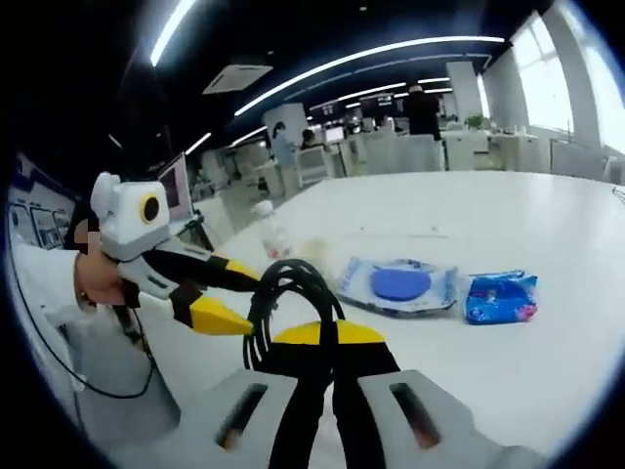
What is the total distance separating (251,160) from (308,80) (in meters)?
2.57

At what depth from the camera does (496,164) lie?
10.080 feet

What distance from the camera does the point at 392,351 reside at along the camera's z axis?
0.759ft

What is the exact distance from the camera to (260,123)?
15.551 feet

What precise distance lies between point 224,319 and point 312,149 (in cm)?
298.4

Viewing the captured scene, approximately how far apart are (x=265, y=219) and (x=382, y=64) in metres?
5.35

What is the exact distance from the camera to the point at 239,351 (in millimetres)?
283

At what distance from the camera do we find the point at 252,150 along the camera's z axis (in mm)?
4844

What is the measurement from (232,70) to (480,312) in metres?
3.48

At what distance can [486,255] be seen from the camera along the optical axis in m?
0.32

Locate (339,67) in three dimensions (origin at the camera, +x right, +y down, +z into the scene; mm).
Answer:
(367, -3921, 3967)

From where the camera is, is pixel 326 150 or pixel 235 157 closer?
pixel 326 150

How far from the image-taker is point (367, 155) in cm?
125.0

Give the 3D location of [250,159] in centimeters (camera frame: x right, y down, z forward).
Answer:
(-190.0, -174.3, 488.9)

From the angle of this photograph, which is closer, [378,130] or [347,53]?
[378,130]

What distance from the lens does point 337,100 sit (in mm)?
3063

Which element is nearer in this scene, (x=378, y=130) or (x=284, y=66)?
(x=378, y=130)

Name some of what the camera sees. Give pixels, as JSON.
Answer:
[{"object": "blue pouch", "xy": [502, 297]}]
